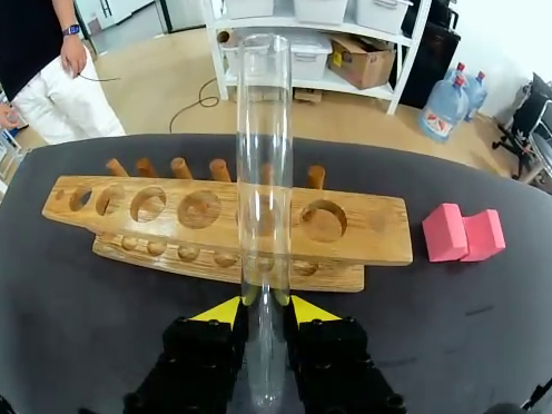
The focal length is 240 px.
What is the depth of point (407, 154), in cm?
23.5
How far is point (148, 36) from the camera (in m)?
2.415
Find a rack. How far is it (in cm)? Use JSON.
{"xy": [406, 43], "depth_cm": 88.0}
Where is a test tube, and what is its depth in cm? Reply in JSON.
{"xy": [266, 74], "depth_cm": 8.3}
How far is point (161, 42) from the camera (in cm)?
218.1
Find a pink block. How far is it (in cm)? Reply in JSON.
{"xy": [446, 240], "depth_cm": 15.7}
